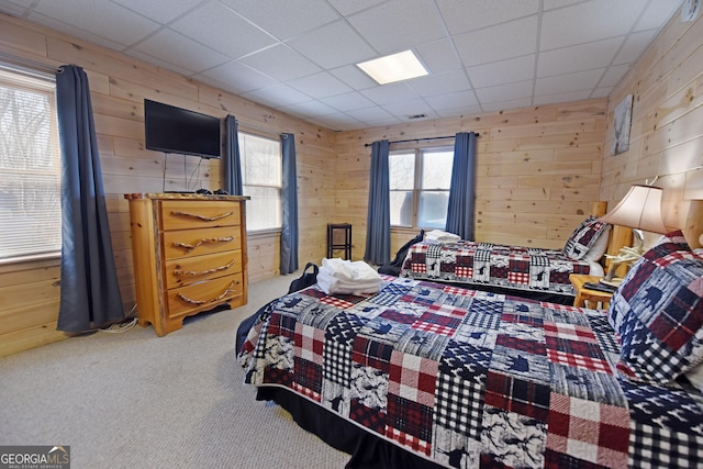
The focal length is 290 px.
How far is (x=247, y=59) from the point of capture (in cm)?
262

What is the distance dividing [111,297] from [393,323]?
244 cm

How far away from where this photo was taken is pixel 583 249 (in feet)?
8.96

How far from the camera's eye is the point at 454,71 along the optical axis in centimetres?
282

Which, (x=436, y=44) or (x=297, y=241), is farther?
(x=297, y=241)

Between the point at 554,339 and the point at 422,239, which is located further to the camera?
the point at 422,239

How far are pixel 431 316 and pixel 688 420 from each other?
0.85 metres

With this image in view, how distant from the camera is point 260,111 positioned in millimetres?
3840

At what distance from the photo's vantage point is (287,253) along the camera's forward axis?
14.0ft

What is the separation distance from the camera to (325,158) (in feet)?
16.7

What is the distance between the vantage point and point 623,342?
112 cm

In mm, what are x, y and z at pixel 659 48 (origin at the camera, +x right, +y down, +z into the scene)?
(2294, -1382, 2162)

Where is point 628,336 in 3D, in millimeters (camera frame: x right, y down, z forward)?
(1050, 387, 1100)

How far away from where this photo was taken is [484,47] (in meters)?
2.36

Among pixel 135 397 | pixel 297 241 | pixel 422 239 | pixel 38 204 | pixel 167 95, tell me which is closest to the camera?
pixel 135 397

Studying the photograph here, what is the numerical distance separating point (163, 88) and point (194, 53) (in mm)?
611

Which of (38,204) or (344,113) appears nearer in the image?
(38,204)

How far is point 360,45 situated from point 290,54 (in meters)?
0.63

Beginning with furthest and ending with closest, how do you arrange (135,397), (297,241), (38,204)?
1. (297,241)
2. (38,204)
3. (135,397)

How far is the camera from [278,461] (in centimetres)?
131

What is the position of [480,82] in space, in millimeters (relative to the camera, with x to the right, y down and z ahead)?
(1361, -1599, 3062)

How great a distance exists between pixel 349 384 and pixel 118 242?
2552 millimetres

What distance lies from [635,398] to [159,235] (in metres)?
2.82
